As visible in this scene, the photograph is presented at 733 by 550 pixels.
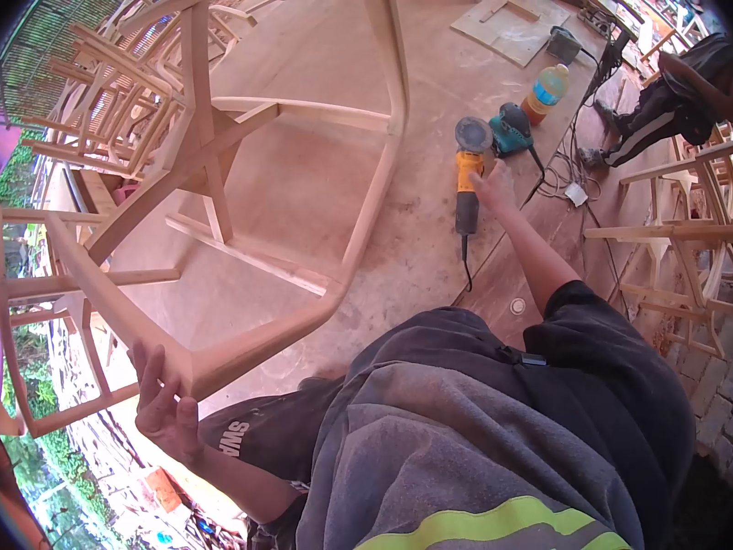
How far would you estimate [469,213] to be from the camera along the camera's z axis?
64.4 centimetres

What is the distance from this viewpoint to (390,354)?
39.8 centimetres

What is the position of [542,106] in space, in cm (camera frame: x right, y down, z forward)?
(45.3, -43.3, 52.2)

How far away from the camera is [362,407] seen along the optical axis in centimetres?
28.1

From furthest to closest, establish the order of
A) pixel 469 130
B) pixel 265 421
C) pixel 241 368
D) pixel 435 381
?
pixel 469 130, pixel 265 421, pixel 241 368, pixel 435 381

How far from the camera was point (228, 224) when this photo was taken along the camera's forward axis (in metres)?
0.703

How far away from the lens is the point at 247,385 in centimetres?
81.7

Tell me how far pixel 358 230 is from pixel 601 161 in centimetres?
161.0

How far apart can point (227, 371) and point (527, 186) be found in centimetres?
78.6

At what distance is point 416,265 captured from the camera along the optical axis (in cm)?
70.5

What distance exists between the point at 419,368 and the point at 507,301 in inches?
51.19

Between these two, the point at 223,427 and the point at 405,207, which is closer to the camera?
the point at 223,427

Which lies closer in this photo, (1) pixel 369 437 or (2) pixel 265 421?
(1) pixel 369 437

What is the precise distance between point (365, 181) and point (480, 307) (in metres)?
1.007

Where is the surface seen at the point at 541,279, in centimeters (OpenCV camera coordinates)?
(28.5, 0.8, 39.7)

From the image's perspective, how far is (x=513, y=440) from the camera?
0.437 feet

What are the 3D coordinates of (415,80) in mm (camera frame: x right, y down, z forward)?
(146, -584, 690)

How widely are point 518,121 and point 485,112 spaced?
6.32 inches

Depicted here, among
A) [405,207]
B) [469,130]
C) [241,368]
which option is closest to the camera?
[241,368]

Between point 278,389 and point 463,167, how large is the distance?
2.655ft

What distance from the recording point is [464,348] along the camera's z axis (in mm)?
347

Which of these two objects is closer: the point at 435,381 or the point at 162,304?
the point at 435,381

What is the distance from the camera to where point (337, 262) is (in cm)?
73.3
